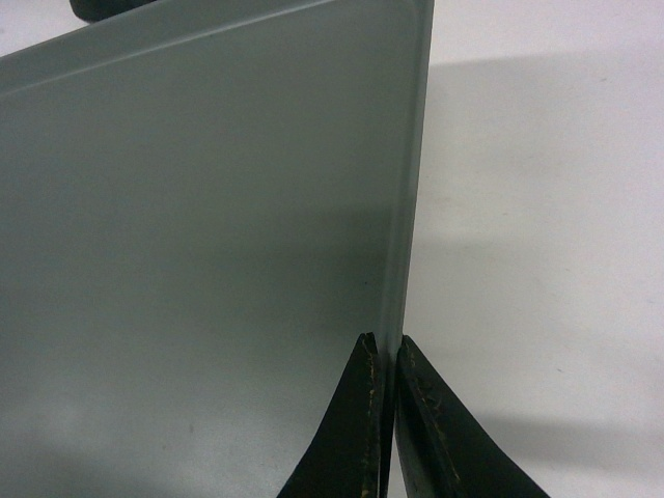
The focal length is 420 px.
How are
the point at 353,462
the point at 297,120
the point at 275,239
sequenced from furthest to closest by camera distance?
the point at 297,120 → the point at 275,239 → the point at 353,462

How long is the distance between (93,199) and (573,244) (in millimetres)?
204

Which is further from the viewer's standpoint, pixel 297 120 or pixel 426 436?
pixel 297 120

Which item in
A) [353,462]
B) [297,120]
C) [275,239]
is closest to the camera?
[353,462]

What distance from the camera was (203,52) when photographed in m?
0.187

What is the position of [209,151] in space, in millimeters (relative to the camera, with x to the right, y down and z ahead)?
(-48, -40, 157)

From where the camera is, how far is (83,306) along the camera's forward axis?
157 millimetres

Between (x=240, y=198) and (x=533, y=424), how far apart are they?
138mm

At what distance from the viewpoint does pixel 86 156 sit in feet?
0.625

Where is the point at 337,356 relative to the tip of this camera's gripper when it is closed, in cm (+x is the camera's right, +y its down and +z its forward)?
(-0.8, 0.3, 1.1)

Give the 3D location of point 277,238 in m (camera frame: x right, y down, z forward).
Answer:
(-0.018, -0.006, 0.129)

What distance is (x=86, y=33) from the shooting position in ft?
0.690

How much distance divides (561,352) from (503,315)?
25 mm

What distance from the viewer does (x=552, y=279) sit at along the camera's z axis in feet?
0.565

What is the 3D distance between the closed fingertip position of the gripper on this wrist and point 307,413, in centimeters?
2.5

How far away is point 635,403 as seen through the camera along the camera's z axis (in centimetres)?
15.0

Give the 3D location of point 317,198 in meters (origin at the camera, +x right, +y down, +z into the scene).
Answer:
(-0.005, -0.019, 0.131)

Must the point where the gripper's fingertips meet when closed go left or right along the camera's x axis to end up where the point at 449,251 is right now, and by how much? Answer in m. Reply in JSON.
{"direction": "right", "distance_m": 0.043}

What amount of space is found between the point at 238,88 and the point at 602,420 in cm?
18.9

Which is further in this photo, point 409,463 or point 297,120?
point 297,120

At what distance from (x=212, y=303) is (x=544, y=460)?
133 millimetres

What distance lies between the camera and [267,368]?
0.115 metres

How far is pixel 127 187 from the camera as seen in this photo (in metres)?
0.169

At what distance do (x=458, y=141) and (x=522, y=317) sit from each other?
0.090m

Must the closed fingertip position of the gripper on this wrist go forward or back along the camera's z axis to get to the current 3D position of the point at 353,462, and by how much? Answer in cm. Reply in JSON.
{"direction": "back", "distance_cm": 3.8}

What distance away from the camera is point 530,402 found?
0.525 feet

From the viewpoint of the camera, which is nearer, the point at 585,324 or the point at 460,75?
the point at 585,324
